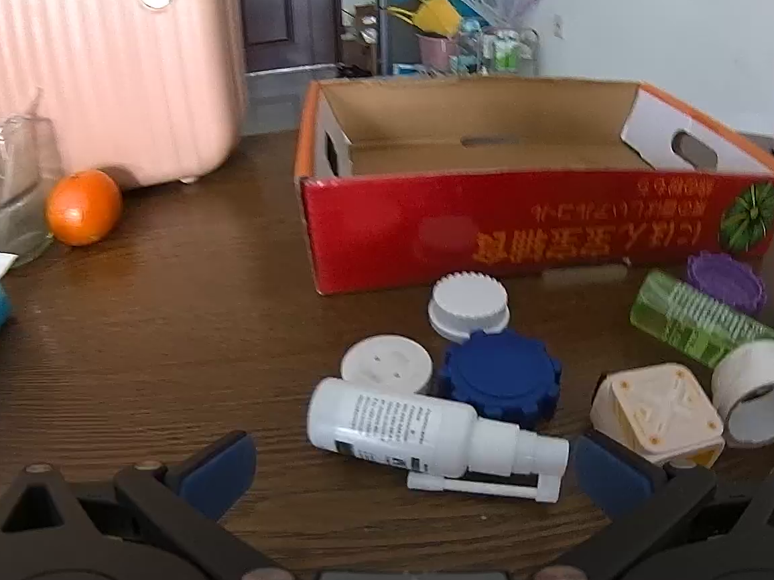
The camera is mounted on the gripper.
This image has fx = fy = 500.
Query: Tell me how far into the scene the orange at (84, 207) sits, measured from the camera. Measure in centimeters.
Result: About 30.8 centimeters from the camera.
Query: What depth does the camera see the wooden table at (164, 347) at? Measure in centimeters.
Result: It's about 24.3 centimeters away.
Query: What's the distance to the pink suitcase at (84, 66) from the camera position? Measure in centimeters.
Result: About 30.2 centimeters from the camera.
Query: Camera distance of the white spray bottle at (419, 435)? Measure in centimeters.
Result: Looks like 17.3 centimeters.
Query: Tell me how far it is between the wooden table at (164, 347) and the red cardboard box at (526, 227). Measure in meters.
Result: Roughly 0.204 meters.
